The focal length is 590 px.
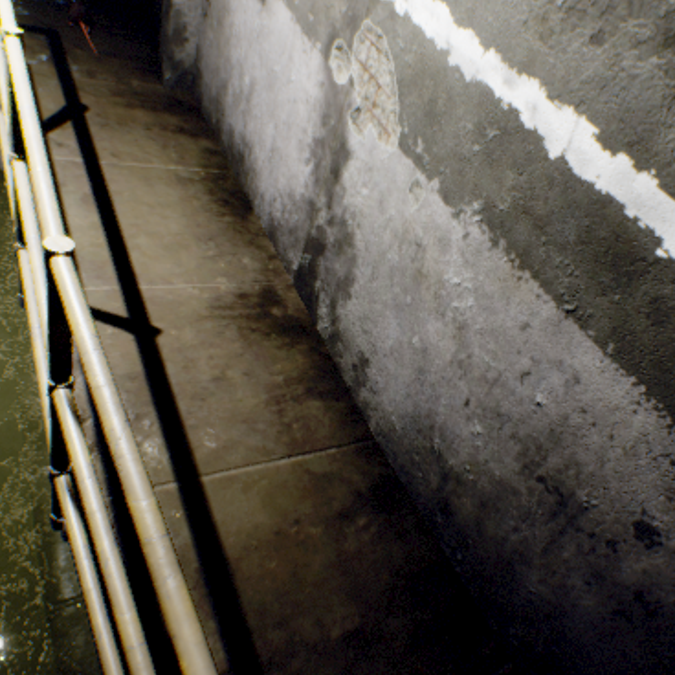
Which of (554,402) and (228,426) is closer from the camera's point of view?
(554,402)

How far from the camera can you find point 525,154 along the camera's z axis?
193cm

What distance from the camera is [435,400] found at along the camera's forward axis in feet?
8.43

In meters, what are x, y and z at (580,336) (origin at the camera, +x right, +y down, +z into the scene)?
(0.81, 0.00, 1.85)

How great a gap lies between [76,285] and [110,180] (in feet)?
9.11

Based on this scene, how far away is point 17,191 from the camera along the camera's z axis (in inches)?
108

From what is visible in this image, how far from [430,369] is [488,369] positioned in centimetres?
37

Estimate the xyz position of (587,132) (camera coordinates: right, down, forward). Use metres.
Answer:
(0.76, -0.62, 1.69)

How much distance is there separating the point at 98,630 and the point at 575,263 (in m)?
1.85

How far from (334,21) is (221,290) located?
1.57 meters

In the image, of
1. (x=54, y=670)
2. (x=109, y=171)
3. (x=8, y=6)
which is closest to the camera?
(x=8, y=6)

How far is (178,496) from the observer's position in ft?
8.33

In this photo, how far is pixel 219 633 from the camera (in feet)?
7.18

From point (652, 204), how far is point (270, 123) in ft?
9.26

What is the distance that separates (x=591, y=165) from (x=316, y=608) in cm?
191

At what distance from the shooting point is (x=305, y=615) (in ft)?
7.57

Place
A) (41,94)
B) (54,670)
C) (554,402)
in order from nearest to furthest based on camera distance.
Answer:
(554,402), (54,670), (41,94)

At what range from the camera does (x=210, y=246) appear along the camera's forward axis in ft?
12.5

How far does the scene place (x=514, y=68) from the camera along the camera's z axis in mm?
1914

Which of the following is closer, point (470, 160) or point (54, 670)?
point (470, 160)

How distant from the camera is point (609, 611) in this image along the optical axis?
1908mm

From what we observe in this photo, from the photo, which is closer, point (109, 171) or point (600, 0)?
point (600, 0)

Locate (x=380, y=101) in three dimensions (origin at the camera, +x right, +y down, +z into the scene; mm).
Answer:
(215, -1078, 2699)
